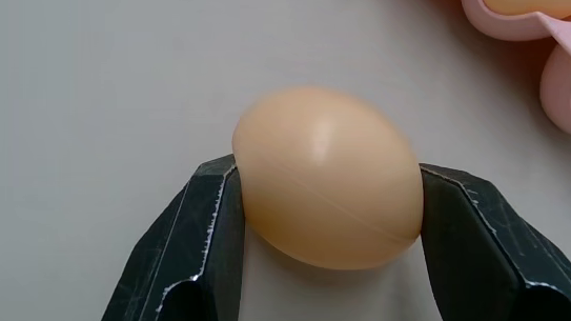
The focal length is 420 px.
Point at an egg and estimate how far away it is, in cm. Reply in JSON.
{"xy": [331, 176], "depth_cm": 8.1}
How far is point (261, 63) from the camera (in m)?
0.12
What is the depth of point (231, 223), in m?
0.08
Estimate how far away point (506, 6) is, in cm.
12.5
